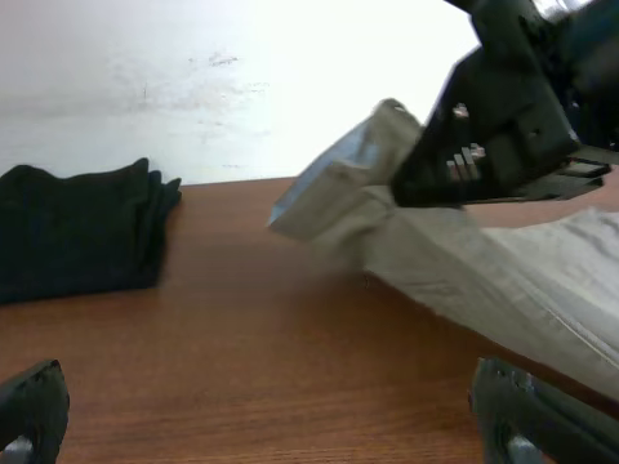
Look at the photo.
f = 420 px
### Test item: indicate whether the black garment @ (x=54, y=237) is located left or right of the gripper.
left

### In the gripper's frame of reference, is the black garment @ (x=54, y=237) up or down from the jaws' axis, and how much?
13.9 cm down

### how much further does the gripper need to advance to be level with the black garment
about 34.8 cm

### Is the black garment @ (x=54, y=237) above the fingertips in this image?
yes

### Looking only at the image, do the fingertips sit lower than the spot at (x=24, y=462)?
no

